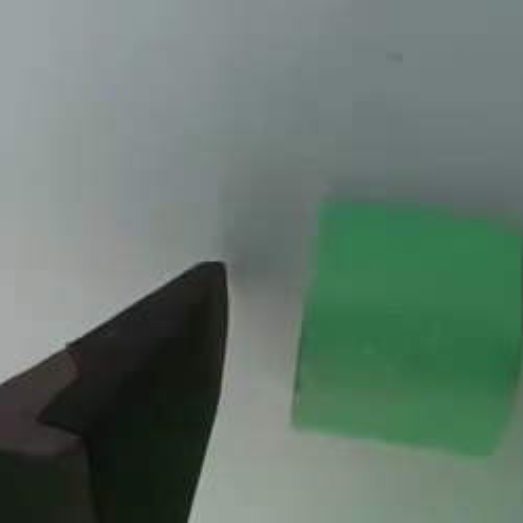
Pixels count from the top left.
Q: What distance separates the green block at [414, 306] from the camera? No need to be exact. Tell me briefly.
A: Around 91 millimeters.
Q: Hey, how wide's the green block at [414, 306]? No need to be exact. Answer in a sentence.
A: I'd put it at 29 millimeters.
